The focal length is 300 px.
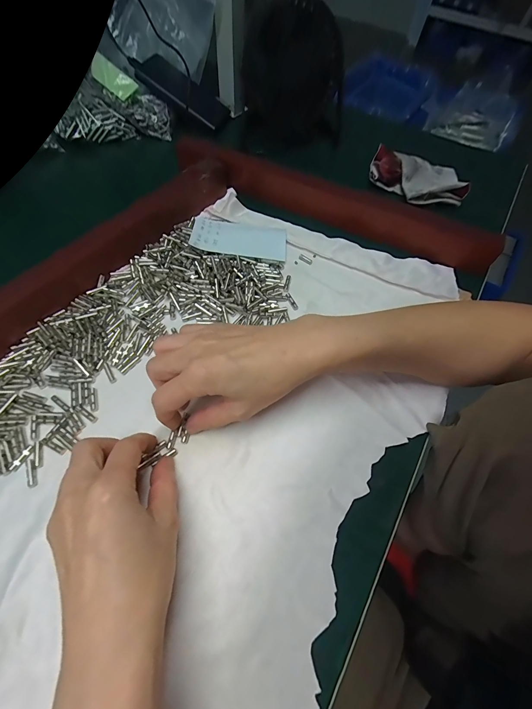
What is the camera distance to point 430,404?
0.857ft

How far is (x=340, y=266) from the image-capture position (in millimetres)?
337

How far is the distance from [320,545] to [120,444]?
15.0 cm

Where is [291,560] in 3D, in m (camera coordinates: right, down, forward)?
(0.017, 0.139, 0.203)

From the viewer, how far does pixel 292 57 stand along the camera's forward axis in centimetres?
42.1

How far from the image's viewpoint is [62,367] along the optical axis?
266 millimetres

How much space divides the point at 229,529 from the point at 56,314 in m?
0.245

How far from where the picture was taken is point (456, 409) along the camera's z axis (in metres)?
0.265

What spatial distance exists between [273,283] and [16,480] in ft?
0.899

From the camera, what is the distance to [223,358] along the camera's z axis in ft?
0.651

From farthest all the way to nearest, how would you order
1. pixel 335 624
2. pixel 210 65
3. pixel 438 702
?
1. pixel 210 65
2. pixel 438 702
3. pixel 335 624

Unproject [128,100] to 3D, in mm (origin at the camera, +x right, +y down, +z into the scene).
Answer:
(-194, -356, 424)

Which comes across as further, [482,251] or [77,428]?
[482,251]

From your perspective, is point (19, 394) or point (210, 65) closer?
point (19, 394)

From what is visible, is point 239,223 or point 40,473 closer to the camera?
point 40,473

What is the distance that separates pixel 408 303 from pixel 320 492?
8.23 inches

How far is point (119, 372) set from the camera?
0.266 m

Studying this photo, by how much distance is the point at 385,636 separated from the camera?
1.052 feet

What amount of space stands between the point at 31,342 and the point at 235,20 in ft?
1.543

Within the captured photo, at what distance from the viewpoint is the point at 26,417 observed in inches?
9.62

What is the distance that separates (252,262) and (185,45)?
0.376m

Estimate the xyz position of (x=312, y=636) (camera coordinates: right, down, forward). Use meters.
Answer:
(0.028, 0.172, 0.184)

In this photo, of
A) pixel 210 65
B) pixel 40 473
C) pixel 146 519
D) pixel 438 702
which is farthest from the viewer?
pixel 210 65
